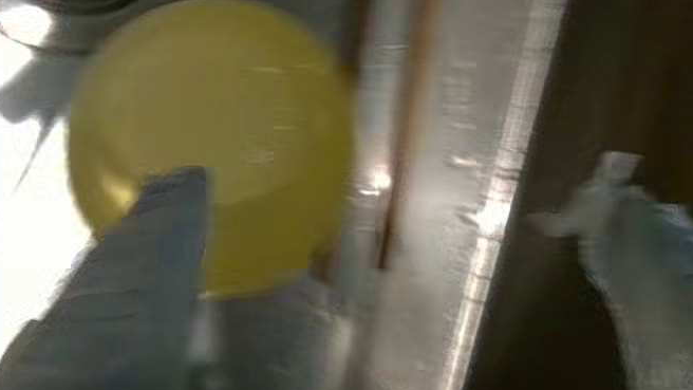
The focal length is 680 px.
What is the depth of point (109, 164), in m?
0.244
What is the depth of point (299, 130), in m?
0.257
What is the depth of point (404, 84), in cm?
33.8
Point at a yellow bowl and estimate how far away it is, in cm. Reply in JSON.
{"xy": [211, 86], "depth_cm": 24.9}
